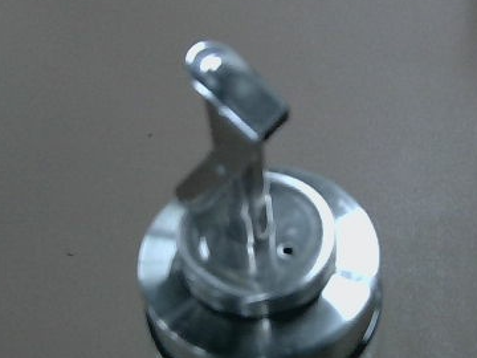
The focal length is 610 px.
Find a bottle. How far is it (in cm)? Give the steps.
Position in the image: (260, 260)
Edge pixels: (141, 286), (379, 286)
Span in pixels = 379 - 141 = 238 px
True span ≈ 4.7 cm
Distance = focal length * true span / span in pixels = 610 * 4.7 / 238 = 12.0 cm
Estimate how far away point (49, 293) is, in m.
0.316
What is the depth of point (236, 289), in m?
0.112
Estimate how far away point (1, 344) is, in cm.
29.9
